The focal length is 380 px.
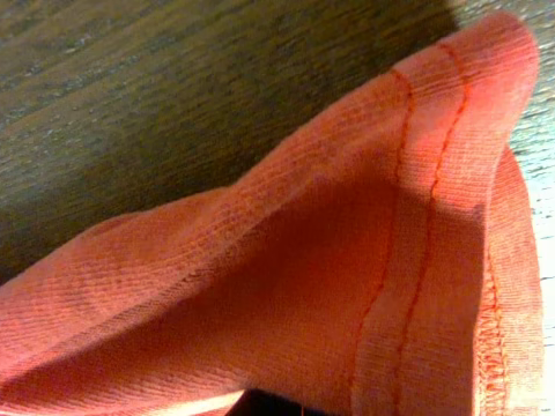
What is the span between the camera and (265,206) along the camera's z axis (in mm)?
70

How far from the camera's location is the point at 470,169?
6.1 cm

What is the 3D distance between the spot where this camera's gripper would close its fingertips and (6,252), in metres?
0.08

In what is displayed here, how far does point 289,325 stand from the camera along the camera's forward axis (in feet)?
0.24

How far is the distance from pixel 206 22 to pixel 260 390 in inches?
2.44

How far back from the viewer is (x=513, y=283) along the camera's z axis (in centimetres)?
7.1

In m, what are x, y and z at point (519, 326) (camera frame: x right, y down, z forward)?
(0.051, 0.025, 0.075)

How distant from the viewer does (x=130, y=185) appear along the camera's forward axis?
0.277 ft

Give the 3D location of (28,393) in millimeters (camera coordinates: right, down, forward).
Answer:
(-58, 44, 92)

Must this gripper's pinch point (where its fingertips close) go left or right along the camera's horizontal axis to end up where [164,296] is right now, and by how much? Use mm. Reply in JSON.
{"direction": "left", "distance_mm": 30}

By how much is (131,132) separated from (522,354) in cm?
9.5

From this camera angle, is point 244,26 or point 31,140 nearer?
point 244,26

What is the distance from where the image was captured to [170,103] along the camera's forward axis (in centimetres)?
7.2

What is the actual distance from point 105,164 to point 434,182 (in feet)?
0.22

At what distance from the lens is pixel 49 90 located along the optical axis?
0.253ft

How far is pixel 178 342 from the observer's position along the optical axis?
0.266 ft

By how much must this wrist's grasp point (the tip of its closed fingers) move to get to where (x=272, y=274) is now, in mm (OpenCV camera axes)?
(-7, -21, -17)

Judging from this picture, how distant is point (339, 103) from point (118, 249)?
5.3 centimetres

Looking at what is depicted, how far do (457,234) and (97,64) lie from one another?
0.07 m

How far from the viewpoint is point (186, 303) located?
8.1 centimetres

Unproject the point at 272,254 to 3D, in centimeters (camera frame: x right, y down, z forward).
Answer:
(-0.1, 0.9, 7.7)

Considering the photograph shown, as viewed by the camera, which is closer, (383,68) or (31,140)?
(383,68)

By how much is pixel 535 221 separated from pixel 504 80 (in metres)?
0.03

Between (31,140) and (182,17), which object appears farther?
(31,140)
